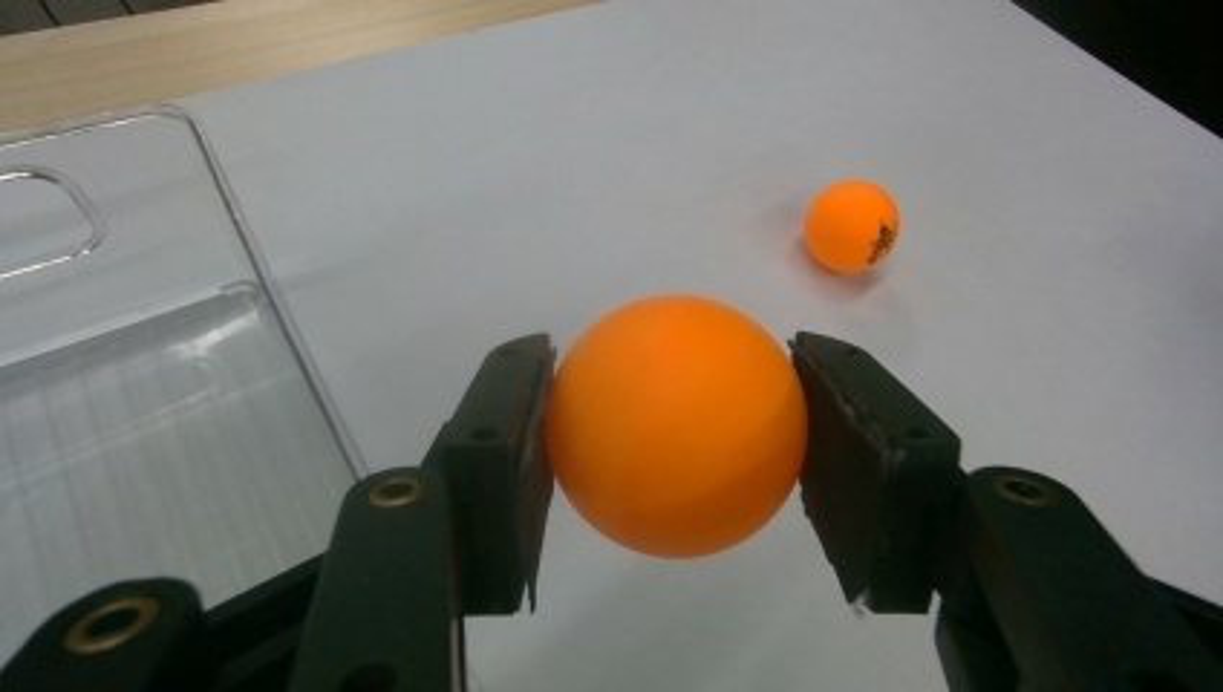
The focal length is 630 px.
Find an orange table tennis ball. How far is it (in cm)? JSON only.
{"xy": [676, 410], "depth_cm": 7.1}
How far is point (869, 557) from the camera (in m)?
0.072
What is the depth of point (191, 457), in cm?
19.7
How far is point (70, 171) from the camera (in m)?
0.246
